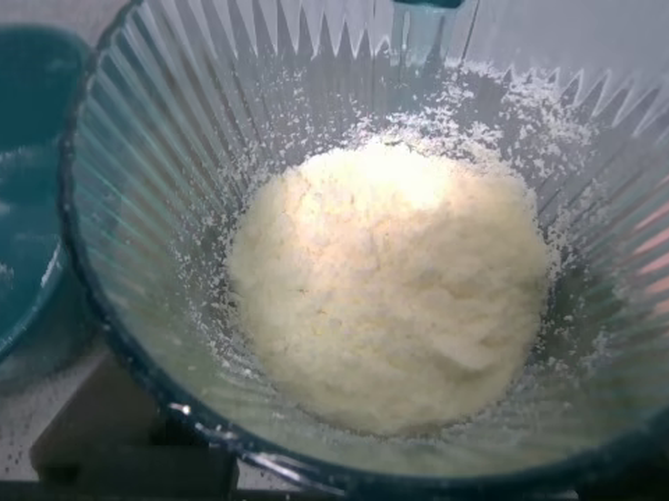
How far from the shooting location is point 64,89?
0.843 feet

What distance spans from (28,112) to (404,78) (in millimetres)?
254

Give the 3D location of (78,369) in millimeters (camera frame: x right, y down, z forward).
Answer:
(-137, 64, 243)

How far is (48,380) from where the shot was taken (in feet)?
0.792

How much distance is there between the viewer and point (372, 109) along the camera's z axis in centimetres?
12.5

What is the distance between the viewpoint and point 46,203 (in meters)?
0.290

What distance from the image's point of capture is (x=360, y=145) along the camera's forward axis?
128 millimetres

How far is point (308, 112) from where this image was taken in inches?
4.79

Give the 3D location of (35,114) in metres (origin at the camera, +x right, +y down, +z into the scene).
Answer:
(-0.178, -0.081, 0.271)

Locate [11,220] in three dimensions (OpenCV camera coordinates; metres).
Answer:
(-0.204, -0.019, 0.286)

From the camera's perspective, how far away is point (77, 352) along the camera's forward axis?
24.2cm

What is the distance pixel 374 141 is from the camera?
0.128 m

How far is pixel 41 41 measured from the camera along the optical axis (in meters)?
0.246

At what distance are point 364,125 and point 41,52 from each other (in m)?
0.219
